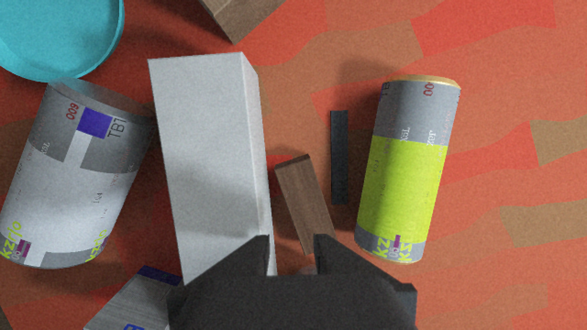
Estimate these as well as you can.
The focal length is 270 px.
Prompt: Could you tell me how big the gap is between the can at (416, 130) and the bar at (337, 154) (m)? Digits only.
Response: 0.012

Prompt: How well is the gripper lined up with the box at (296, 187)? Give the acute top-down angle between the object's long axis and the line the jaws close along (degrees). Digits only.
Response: 72

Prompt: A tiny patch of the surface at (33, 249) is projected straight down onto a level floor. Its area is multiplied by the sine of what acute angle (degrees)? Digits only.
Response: 74

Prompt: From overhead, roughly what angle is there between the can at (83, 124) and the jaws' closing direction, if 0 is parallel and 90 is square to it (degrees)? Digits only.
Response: 62

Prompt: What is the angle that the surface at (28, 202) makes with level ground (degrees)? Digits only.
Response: 5

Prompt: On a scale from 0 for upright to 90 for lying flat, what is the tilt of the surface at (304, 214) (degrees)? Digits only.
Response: 90

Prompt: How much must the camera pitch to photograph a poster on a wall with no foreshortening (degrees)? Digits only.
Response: 80

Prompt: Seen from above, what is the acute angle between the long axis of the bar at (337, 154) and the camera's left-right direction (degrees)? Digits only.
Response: 88

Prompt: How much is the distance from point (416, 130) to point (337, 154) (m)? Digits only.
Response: 0.069

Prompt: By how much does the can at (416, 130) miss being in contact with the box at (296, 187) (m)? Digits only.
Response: 0.013

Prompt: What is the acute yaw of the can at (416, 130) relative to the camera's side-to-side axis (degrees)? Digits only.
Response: 82

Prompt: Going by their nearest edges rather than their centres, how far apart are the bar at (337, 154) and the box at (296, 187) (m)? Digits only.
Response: 0.006

